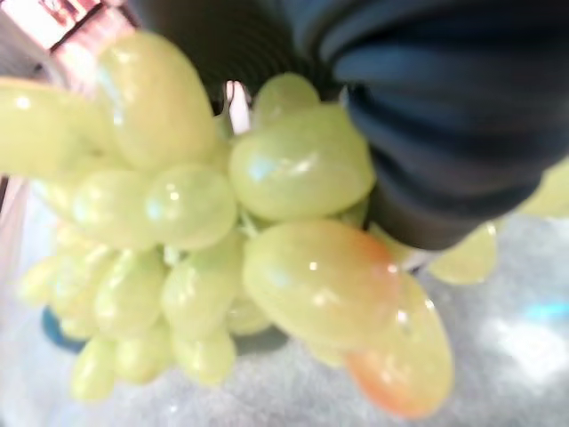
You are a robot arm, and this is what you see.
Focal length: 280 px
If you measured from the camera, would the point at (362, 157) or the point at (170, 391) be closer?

the point at (362, 157)

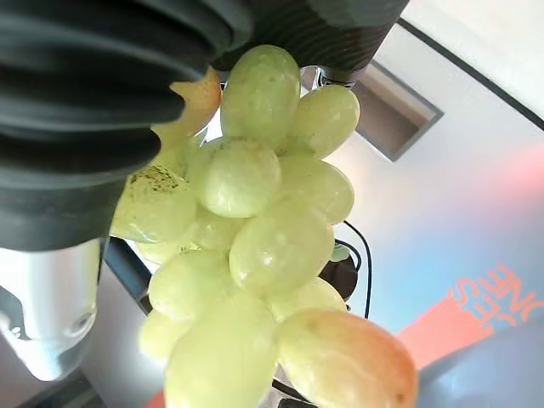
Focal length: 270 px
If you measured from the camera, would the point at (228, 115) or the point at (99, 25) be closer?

the point at (99, 25)

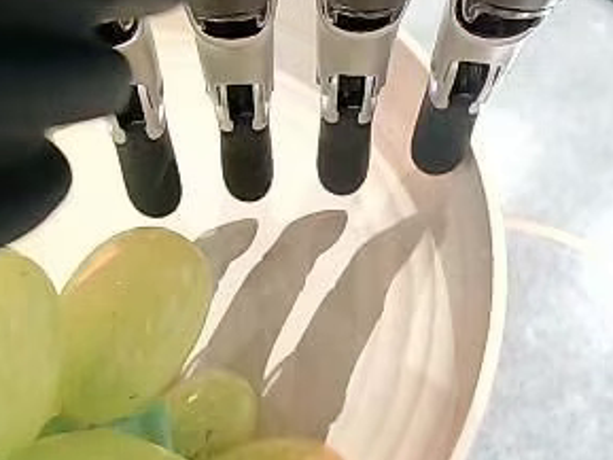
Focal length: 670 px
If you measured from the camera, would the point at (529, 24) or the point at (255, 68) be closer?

the point at (529, 24)

